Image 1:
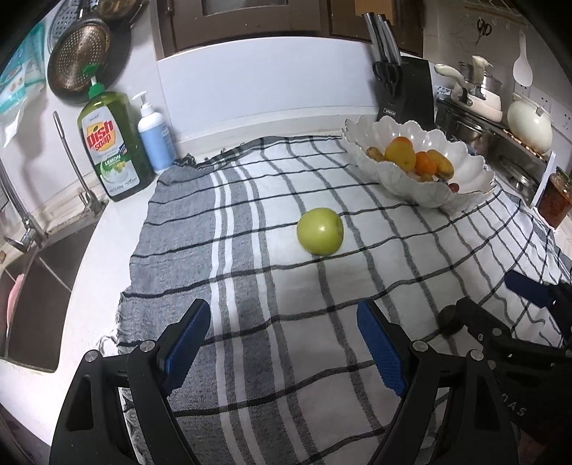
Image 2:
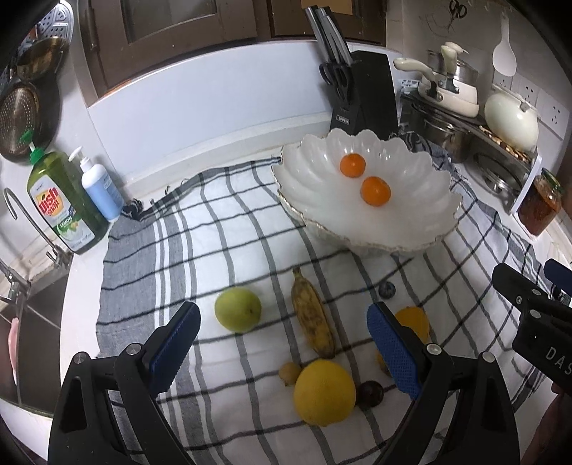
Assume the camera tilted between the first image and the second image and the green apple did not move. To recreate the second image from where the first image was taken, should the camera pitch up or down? up
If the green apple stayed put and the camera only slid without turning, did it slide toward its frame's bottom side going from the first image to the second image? no
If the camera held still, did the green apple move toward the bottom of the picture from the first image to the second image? yes
